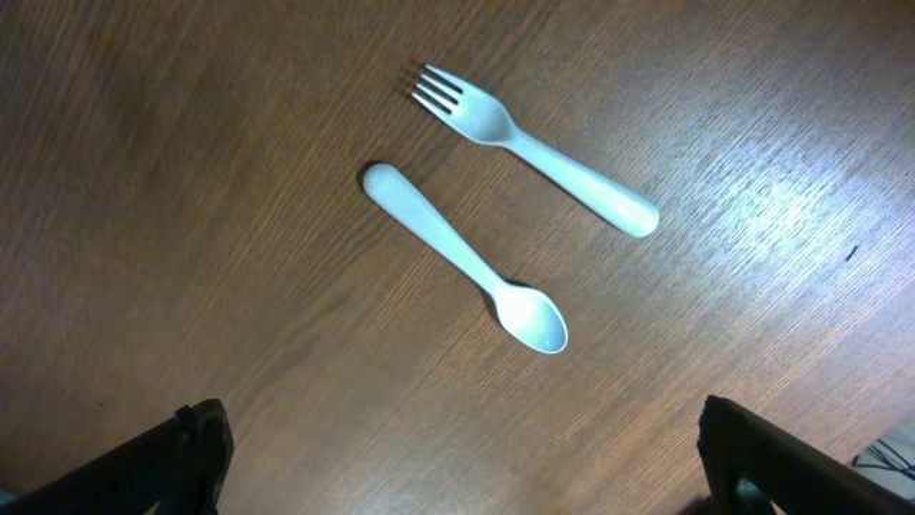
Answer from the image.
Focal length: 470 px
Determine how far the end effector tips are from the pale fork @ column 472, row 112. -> Something like 19.3 centimeters.
